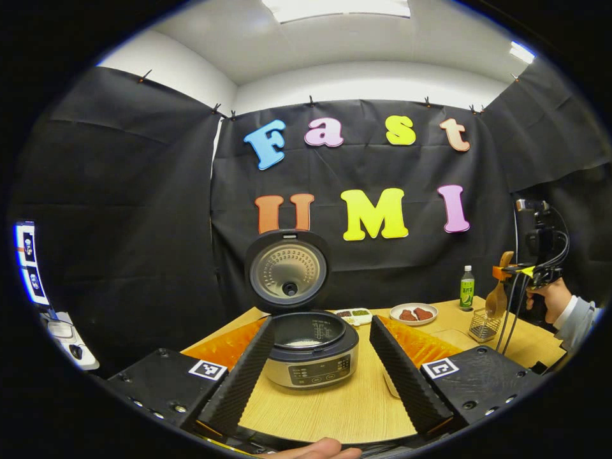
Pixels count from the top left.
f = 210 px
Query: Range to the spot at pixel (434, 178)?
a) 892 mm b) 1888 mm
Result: a) 892 mm
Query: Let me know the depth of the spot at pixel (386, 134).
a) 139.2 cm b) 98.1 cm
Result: b) 98.1 cm
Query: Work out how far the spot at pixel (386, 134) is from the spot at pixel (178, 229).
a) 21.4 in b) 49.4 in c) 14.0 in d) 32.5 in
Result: b) 49.4 in
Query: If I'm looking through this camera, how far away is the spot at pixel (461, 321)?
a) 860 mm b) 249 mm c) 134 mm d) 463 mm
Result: d) 463 mm
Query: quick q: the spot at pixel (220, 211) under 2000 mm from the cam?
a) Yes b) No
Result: a) Yes
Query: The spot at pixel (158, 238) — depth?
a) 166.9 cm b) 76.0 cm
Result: b) 76.0 cm
